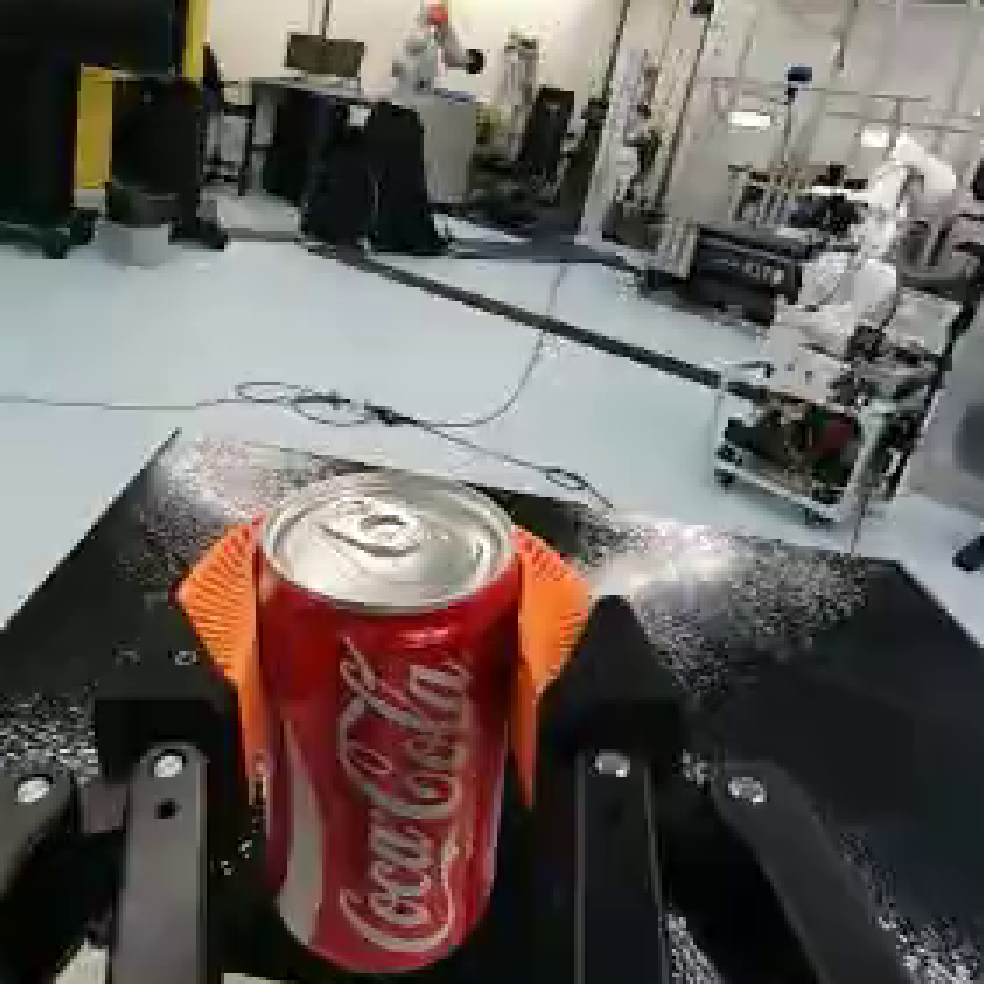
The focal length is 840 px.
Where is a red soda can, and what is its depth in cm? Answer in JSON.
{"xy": [390, 754], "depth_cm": 17.3}
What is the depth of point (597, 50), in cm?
769.3
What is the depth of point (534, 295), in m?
5.417
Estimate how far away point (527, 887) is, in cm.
27.7
